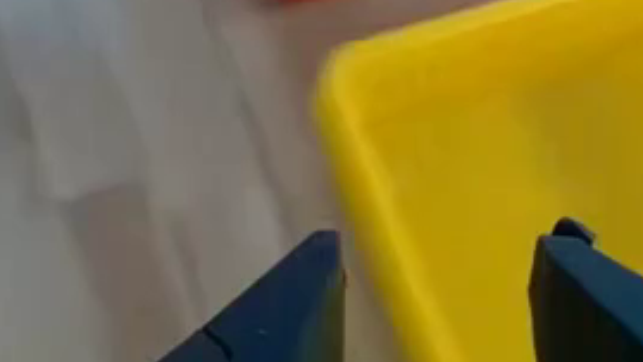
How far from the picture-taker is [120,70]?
0.379 m

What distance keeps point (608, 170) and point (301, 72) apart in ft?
0.334

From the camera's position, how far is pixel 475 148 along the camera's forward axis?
0.775ft

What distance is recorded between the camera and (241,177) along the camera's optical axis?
379 millimetres

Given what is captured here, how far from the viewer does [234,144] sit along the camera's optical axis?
382mm

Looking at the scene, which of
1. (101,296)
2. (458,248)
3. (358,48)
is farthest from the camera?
(101,296)

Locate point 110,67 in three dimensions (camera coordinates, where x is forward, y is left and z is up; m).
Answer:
(0.379, 0.101, 0.055)

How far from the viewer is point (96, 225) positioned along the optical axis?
36.3 centimetres

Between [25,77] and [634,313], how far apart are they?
0.344 m

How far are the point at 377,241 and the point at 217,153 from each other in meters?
0.227

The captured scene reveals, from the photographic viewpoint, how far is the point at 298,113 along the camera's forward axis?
237mm

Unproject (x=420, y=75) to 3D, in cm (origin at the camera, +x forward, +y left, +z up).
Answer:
(19.0, -2.5, 2.6)

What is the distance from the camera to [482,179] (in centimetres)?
23.5

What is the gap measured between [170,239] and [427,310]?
229 mm

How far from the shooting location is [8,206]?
35.8cm

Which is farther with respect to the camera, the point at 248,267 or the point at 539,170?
the point at 248,267

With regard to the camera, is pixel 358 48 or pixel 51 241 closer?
pixel 358 48

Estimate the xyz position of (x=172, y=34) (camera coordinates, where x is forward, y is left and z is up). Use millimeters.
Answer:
(387, 74, 73)

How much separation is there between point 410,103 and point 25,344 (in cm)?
22.6

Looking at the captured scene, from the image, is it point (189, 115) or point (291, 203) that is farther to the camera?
point (189, 115)

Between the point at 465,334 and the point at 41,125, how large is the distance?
233mm

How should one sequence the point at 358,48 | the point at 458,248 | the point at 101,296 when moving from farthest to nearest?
the point at 101,296 → the point at 458,248 → the point at 358,48

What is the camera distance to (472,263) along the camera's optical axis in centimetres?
23.1
